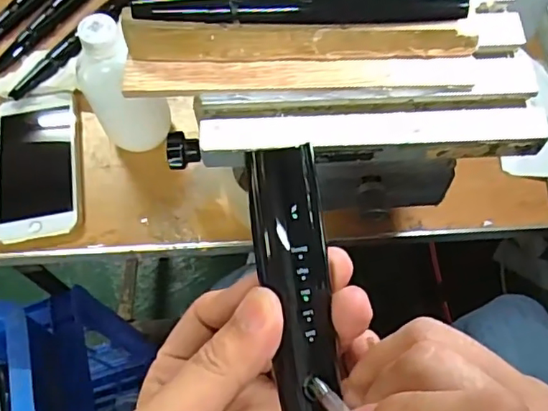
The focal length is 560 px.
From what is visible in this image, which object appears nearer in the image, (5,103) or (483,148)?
(483,148)

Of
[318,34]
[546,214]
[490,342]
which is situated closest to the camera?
[318,34]

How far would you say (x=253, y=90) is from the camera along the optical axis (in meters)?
0.32

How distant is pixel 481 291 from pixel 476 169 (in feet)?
2.38

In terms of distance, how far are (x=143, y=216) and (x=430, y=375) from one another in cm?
40.6

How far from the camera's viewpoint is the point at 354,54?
1.029 ft

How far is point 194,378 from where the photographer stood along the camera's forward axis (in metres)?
0.20

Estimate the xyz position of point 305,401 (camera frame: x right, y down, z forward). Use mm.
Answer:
(12, 75, 214)

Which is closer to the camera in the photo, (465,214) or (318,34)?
(318,34)

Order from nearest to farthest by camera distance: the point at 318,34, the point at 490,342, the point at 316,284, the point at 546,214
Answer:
the point at 316,284, the point at 318,34, the point at 546,214, the point at 490,342

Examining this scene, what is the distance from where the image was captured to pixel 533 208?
52.0cm

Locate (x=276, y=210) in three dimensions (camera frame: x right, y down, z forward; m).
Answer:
(0.001, 0.002, 0.207)

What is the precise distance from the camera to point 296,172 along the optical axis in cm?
20.6

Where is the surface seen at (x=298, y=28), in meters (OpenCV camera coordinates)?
(0.013, -0.095, 0.302)

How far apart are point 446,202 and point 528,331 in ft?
0.56

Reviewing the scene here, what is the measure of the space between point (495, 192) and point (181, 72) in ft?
1.12

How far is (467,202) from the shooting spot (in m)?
0.52

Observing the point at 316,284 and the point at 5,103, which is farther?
the point at 5,103

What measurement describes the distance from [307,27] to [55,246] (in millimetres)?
337

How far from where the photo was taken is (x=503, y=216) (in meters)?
0.52

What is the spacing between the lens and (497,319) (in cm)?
58.4

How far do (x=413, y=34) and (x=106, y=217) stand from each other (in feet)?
1.12

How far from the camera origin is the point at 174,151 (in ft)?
1.12
